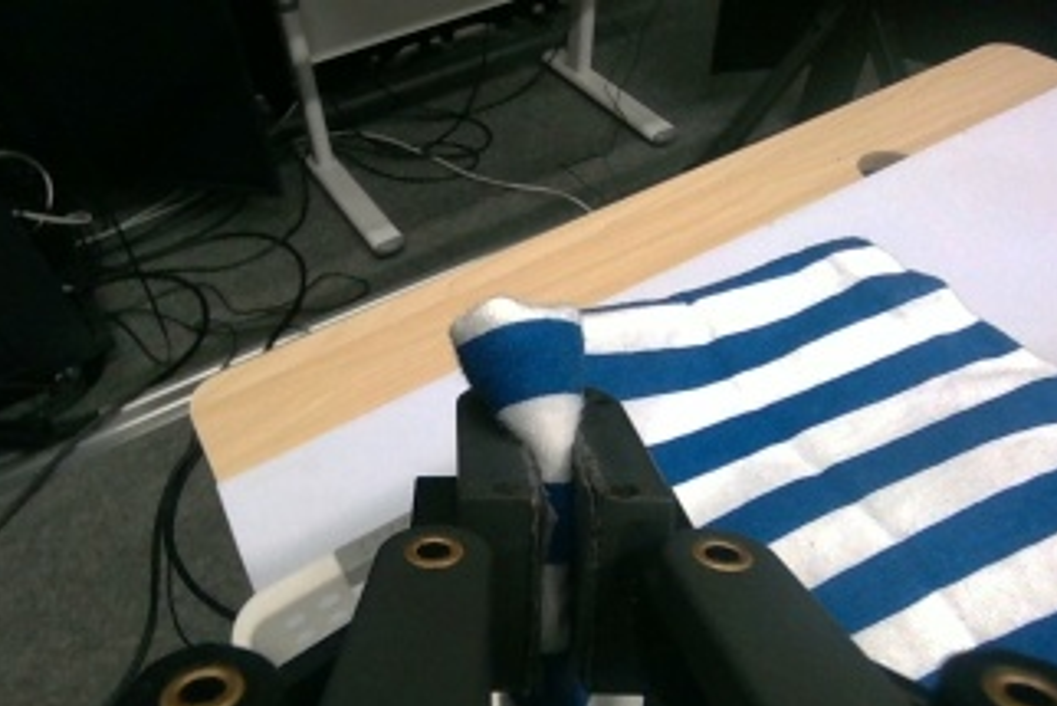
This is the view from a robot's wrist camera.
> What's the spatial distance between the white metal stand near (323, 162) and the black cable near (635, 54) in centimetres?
91.6 cm.
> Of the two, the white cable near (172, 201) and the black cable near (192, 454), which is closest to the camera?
The black cable.
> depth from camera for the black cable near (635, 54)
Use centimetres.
190.3 cm.
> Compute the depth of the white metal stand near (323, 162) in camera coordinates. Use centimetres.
161.8 cm.
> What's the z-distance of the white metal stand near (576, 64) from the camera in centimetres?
180.6 cm.
